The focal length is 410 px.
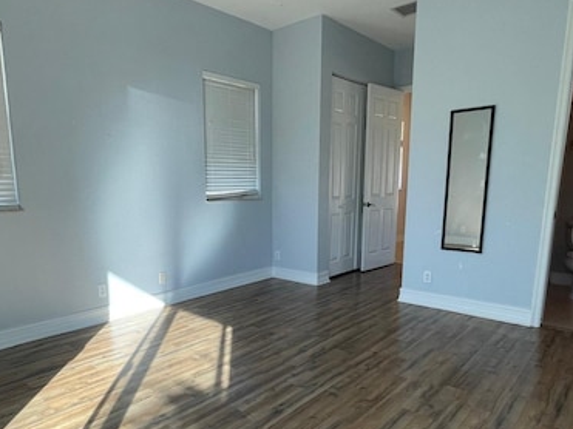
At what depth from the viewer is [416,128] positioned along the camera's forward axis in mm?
4084

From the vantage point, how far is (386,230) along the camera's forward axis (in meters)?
5.90

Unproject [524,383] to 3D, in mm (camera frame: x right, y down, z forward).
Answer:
(1417, 1037, 2589)

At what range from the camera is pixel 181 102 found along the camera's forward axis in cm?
398

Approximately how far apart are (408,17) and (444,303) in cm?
302

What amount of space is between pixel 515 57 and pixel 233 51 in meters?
2.57

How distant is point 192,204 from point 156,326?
1333 millimetres

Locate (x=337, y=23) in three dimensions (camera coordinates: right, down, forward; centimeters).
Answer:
(51, -208, 484)

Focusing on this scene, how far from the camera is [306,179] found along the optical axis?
479cm

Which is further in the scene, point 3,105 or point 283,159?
point 283,159

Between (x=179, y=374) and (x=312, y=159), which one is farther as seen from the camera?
(x=312, y=159)

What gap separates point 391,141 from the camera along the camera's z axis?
5815mm

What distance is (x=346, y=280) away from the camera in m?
5.06

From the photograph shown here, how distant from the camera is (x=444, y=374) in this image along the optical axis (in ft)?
8.75

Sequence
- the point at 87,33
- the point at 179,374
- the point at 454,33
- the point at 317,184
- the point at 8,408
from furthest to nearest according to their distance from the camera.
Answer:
the point at 317,184 → the point at 454,33 → the point at 87,33 → the point at 179,374 → the point at 8,408

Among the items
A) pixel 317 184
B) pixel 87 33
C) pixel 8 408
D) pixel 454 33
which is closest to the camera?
pixel 8 408

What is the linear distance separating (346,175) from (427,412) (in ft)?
11.1

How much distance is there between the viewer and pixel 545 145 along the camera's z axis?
3.50 m

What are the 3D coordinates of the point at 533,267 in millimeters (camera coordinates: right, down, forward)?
(1965, 455, 3568)

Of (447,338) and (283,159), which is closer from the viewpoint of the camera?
(447,338)

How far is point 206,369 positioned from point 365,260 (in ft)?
11.0

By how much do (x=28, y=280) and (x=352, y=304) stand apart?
290cm

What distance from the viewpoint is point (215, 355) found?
9.13 ft
